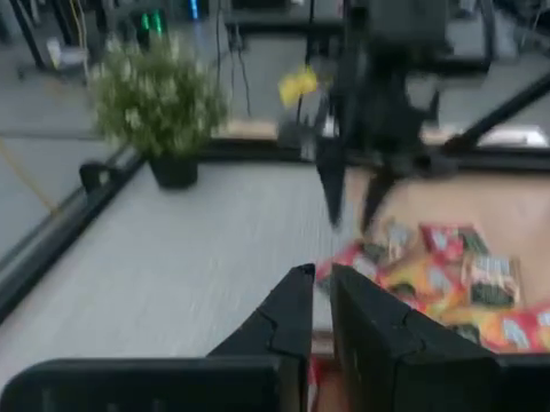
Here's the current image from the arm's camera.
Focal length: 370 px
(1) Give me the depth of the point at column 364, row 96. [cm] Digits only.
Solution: 34.1
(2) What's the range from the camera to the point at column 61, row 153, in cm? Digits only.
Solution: 265.4
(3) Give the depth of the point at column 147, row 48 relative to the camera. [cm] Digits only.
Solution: 47.4
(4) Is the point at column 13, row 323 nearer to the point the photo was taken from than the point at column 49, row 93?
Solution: yep
